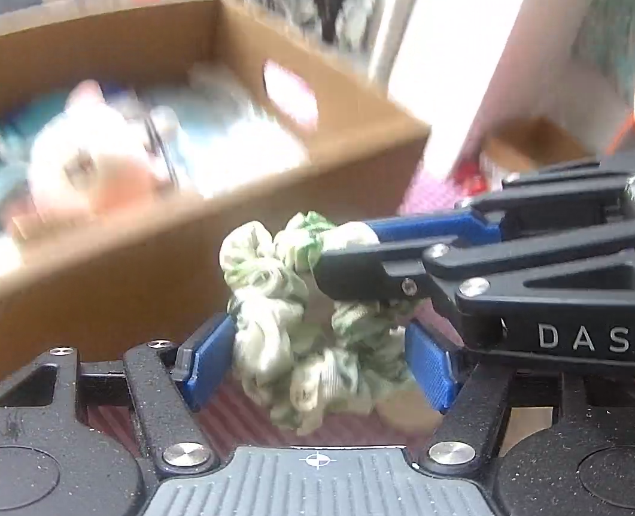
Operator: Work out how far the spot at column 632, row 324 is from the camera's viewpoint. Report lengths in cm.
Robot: Maybe 6.9 cm.
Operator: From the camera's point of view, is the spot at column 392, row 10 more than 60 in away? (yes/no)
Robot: no
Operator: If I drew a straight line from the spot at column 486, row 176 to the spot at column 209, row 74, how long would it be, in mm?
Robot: The distance is about 871 mm.
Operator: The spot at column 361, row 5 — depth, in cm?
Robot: Around 120.0 cm.
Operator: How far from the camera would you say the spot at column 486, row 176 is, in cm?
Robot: Depth: 109.4 cm.
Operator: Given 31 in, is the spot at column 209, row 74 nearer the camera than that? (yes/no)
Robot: yes
